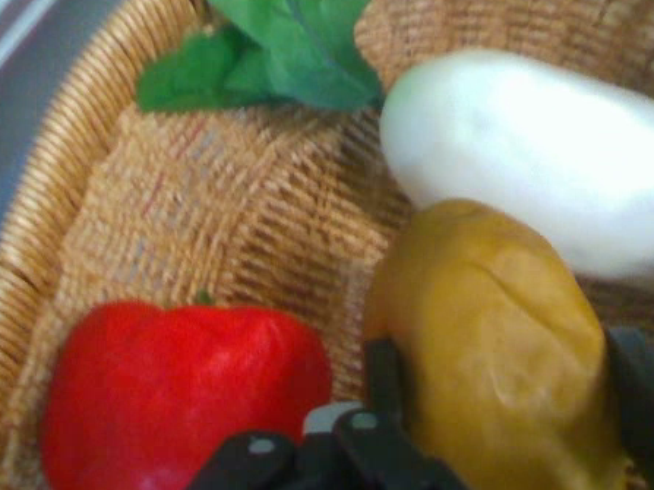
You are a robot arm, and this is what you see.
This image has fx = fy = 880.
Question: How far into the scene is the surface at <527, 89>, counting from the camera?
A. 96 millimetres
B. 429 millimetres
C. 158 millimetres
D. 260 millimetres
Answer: D

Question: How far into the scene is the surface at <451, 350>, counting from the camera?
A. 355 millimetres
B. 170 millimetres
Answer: B

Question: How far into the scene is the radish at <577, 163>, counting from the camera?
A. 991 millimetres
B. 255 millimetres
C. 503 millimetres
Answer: B

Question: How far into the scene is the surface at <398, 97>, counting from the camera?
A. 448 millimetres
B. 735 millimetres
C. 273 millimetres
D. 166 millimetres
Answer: C

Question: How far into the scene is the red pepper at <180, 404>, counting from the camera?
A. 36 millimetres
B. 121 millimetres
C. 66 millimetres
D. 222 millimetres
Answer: D

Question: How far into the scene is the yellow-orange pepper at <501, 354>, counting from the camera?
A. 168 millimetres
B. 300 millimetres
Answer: A

